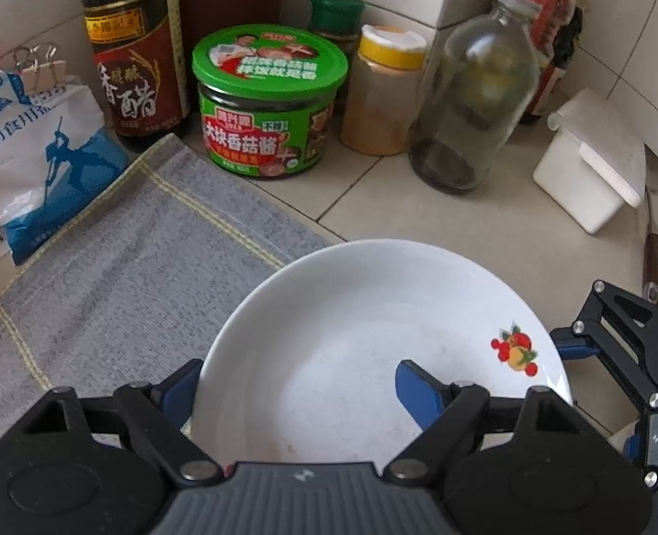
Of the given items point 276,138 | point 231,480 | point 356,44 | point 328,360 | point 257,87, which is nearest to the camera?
point 231,480

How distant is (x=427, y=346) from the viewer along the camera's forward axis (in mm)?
175

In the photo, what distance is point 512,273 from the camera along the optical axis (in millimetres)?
243

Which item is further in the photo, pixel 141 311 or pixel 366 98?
pixel 366 98

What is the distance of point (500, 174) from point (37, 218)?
38.6 cm

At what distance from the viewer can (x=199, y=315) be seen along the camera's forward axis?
188mm

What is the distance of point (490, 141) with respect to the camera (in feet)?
0.77

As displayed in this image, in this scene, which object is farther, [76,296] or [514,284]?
[514,284]

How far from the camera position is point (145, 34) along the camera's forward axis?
172 millimetres

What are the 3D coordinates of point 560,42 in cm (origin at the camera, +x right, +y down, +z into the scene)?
(27.3, -26.2, 28.5)

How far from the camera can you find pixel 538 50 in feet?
0.84

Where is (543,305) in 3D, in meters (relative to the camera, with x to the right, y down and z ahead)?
(0.163, 0.027, 0.233)

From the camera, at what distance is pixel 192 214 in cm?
22.3

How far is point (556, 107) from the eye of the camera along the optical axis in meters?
0.44

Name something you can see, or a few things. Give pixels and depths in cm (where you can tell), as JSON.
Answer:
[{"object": "salt bag", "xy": [20, 160], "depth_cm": 15.8}, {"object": "grey cloth", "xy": [115, 270], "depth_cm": 19.2}, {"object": "white box", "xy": [590, 160], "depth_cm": 24.0}, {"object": "green jar", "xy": [270, 101], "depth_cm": 19.5}, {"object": "vinegar bottle", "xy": [134, 54], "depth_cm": 17.9}, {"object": "knife", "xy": [652, 256]}]

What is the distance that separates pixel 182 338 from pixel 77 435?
0.12 m

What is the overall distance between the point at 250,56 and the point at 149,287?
0.533ft

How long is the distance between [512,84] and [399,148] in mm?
115
